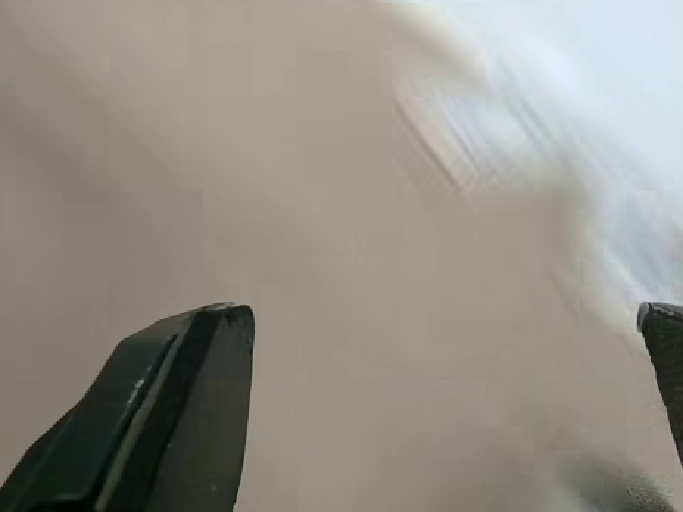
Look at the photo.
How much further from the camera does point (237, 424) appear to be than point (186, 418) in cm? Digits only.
2.2
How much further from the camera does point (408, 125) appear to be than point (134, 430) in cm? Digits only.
37.0
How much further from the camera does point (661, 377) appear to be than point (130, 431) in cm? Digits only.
3.0
